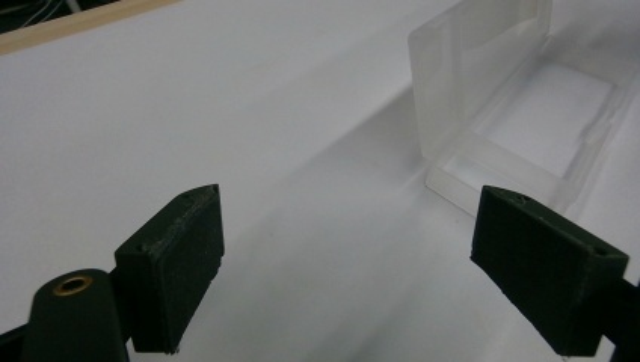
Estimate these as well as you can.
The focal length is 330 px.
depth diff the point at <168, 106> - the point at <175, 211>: 16.7 cm.
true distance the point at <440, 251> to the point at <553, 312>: 10.2 cm.
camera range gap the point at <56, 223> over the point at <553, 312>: 10.5 cm.
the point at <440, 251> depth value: 17.6 cm.
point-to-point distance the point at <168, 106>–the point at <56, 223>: 10.8 cm.
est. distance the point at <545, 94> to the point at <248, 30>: 27.2 cm.
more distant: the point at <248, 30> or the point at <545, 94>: The point at <248, 30>.
